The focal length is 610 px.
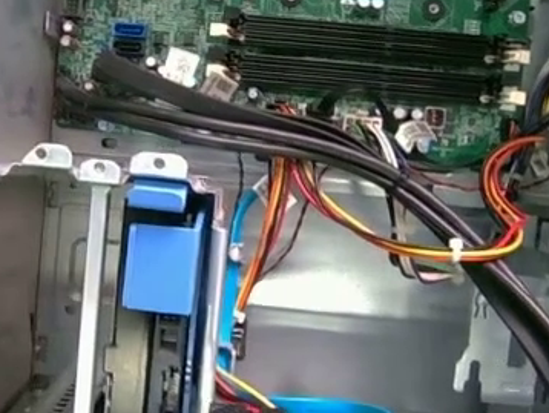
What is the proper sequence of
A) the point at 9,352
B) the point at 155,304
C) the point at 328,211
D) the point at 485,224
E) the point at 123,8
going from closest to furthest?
the point at 155,304 → the point at 328,211 → the point at 9,352 → the point at 123,8 → the point at 485,224

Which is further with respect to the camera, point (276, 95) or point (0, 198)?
point (276, 95)

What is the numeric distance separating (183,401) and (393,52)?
210mm

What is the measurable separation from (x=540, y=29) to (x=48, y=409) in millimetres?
321

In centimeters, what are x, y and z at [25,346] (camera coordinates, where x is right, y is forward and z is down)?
(-12.9, 30.4, 7.3)

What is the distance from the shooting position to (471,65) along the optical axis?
323 millimetres

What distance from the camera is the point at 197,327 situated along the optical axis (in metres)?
0.197

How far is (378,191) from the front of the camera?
1.131 feet

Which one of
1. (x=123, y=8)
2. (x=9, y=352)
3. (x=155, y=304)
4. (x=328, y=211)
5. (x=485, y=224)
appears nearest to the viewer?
(x=155, y=304)

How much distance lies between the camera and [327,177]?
1.123 ft

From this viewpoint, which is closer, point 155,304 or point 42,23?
point 155,304

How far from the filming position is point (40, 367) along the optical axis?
13.15 inches

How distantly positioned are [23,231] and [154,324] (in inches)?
5.64

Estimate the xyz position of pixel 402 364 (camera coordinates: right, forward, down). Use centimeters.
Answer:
(7.1, 35.2, 8.9)

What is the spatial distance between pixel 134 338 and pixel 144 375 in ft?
0.040

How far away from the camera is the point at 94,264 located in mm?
186

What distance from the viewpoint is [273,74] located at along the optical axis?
316 millimetres

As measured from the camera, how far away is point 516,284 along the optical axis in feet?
0.804

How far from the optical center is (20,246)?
0.297 m

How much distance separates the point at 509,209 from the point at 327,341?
12.3cm

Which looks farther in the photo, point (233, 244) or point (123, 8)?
point (123, 8)

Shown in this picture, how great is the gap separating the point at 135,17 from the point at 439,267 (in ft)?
0.662

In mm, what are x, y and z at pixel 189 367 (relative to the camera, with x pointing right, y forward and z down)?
(-27, 194, 51)
